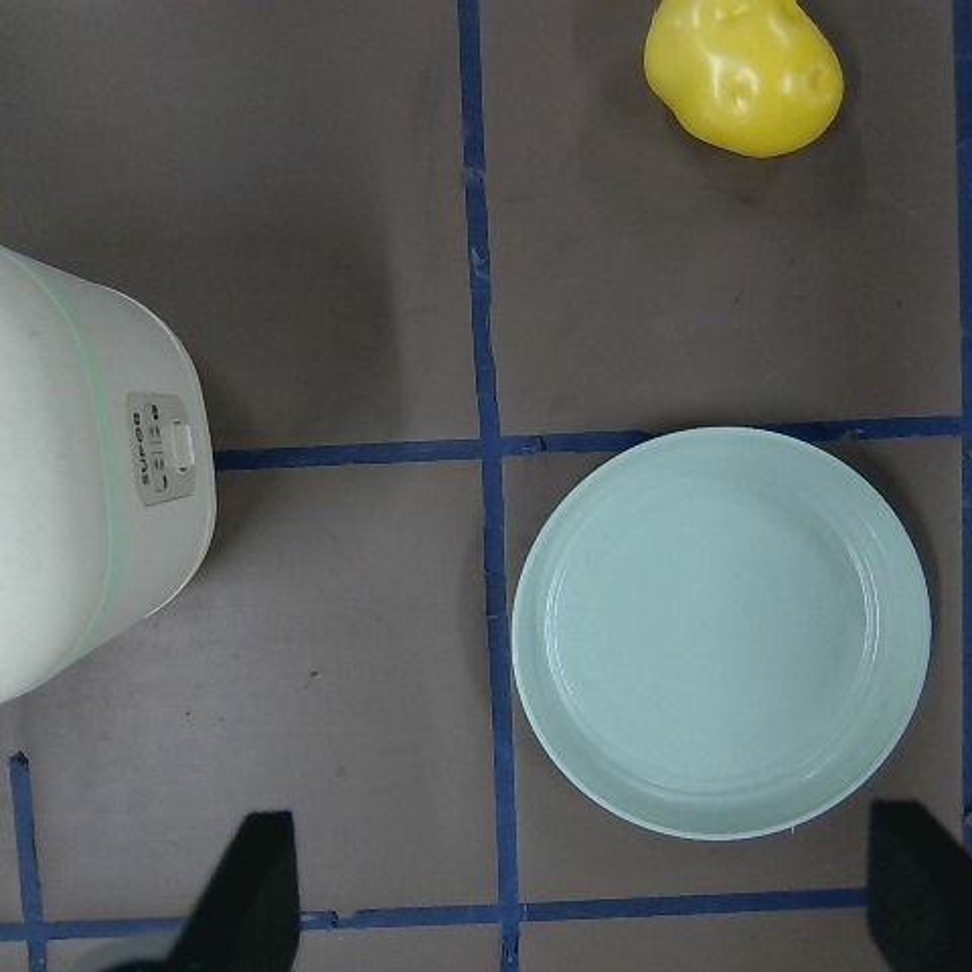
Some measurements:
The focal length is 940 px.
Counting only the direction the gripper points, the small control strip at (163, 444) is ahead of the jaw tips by twenty-one centimetres.
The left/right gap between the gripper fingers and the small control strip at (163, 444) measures fifteen centimetres left.
